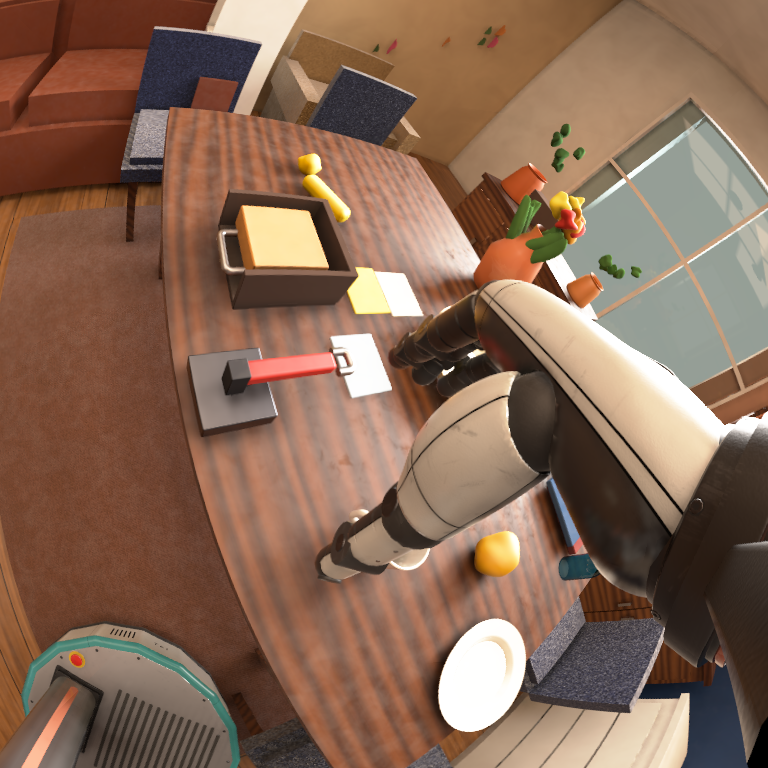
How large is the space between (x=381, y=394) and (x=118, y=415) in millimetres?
962

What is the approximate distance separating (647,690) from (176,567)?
9.294 feet

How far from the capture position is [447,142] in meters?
3.165

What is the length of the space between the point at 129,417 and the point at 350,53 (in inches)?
101.41

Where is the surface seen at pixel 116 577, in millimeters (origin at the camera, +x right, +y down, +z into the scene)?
(-844, 611, 784)

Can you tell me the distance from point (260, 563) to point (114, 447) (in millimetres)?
878

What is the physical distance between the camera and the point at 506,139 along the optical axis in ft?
9.491

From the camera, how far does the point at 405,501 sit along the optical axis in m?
0.127

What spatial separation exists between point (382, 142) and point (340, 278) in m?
1.673

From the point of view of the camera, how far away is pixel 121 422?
991 mm

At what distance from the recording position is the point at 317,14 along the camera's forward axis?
1.485m

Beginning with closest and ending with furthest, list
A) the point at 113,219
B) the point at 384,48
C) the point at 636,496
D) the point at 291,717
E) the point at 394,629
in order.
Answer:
the point at 636,496, the point at 394,629, the point at 291,717, the point at 113,219, the point at 384,48

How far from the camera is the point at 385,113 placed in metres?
1.564

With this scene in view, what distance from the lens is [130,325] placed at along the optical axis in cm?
112.3

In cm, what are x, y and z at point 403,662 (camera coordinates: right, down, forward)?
(3.4, 48.5, 48.9)

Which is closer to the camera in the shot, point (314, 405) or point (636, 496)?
point (636, 496)

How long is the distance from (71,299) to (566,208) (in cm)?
175.1

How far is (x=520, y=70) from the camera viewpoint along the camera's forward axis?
7.625 feet

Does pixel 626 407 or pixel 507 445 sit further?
pixel 507 445

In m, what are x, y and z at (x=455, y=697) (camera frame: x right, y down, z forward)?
(0.138, 0.605, 0.491)

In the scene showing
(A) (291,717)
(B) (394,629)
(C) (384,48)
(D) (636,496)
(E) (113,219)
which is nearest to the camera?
(D) (636,496)

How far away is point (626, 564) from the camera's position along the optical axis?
2.51 inches

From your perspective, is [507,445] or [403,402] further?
[403,402]
